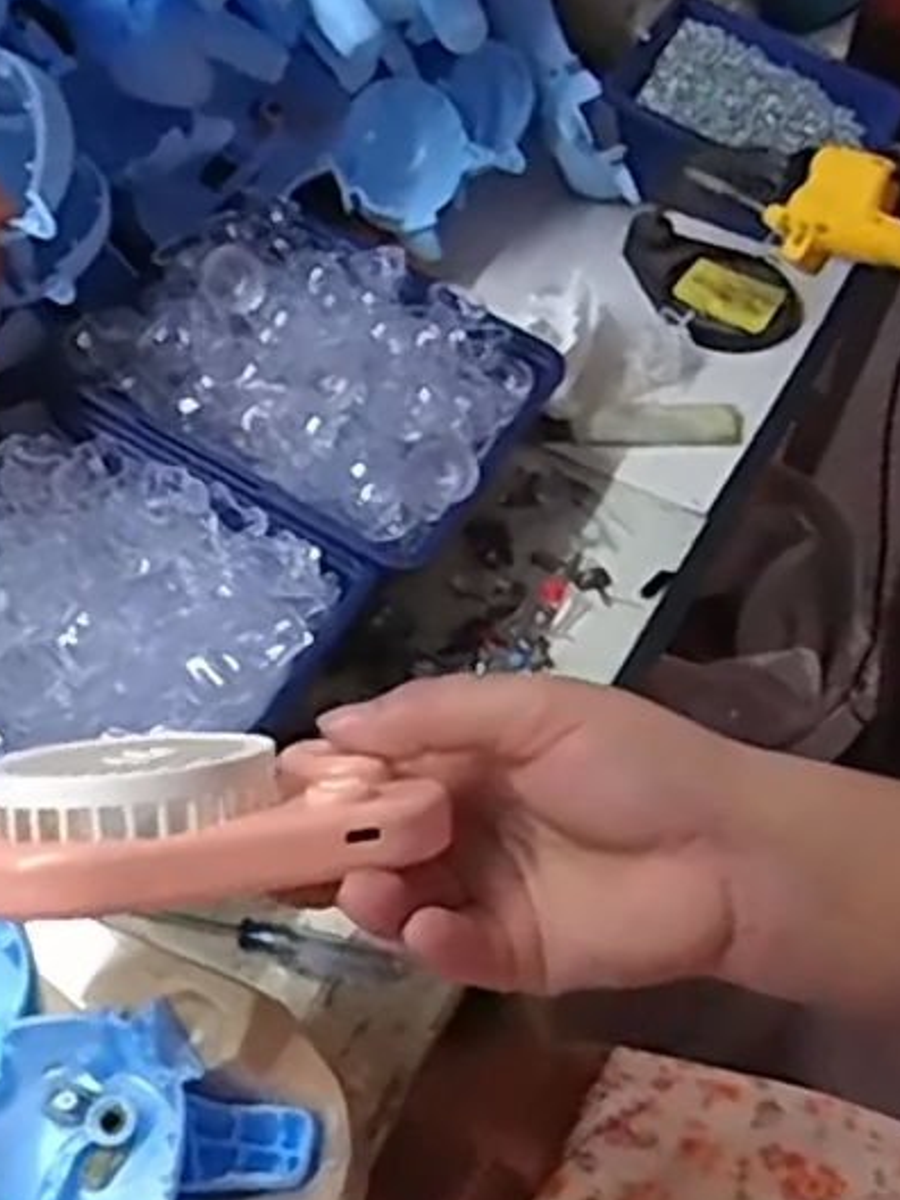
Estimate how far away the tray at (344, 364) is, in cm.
53.0
